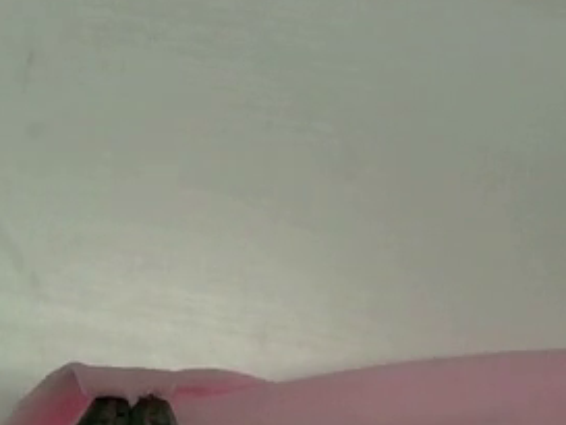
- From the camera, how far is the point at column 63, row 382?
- 0.217 m
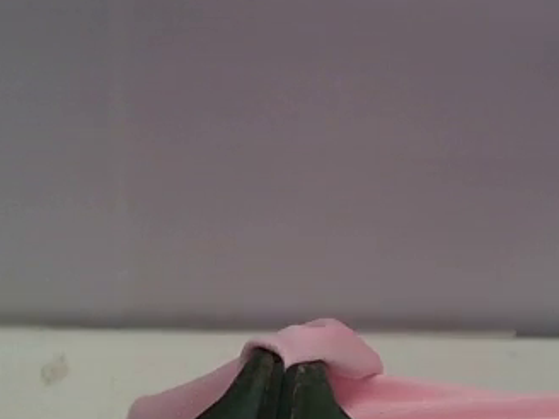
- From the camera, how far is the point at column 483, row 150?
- 0.602 m
